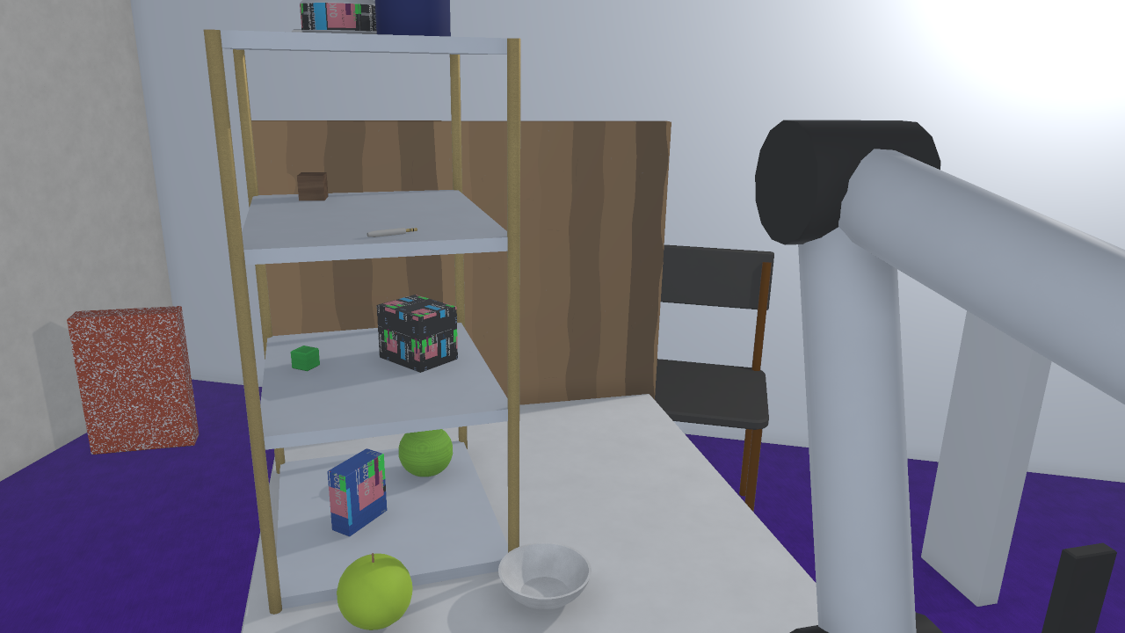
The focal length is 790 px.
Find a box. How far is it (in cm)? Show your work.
Location: (357, 491)
Opposite edges: (354, 455), (360, 528)
Span in the image = √((360 - 354)² + (528 - 455)²) = 73 px
Physical span ≈ 9.2 cm
Distance = focal length · physical span / span in the image = 790 · 9.2 / 73 = 99.6 cm
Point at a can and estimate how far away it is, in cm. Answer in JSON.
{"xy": [338, 16], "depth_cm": 78.2}
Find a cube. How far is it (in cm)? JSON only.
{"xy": [305, 358], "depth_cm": 96.7}
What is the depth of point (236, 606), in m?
2.115
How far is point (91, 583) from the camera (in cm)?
219.4
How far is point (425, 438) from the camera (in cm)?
109.2
